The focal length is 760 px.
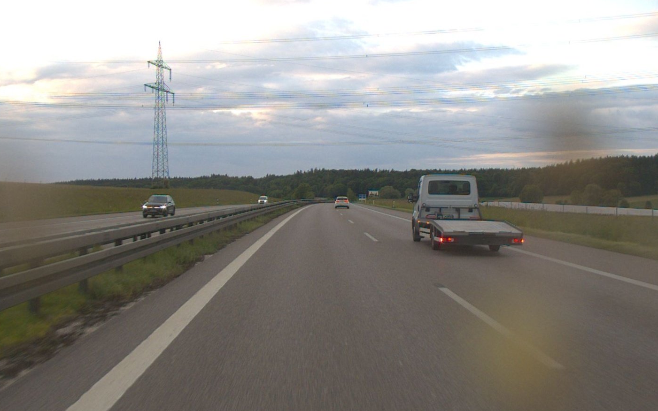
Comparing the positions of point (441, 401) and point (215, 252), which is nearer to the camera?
point (441, 401)

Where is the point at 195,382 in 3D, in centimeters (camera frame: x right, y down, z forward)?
(-109, 137, 617)

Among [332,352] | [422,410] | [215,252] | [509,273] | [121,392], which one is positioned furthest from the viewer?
[215,252]

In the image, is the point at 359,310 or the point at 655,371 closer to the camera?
the point at 655,371

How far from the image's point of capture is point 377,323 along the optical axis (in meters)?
9.09

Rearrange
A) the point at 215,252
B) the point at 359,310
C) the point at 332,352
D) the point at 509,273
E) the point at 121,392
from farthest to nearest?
the point at 215,252, the point at 509,273, the point at 359,310, the point at 332,352, the point at 121,392

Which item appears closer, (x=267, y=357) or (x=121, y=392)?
(x=121, y=392)

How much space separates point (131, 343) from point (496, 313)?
481 centimetres

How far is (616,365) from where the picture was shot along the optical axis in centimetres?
697

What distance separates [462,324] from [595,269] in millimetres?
8514

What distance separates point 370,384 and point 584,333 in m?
3.61

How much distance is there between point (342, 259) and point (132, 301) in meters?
8.13

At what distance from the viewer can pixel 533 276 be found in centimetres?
1481

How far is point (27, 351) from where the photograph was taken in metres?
7.42

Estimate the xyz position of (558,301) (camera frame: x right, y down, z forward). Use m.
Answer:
(3.41, 1.37, 11.32)

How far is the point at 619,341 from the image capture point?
8.24 meters

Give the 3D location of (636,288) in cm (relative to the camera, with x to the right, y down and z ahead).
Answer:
(532, 136, 1317)

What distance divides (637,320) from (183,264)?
9.96 meters

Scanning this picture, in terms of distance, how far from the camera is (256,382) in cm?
619

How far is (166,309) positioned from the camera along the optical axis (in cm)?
1011

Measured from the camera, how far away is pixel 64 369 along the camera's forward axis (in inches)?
259

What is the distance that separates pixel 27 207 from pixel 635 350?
57.0 m

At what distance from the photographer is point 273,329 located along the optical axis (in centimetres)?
867
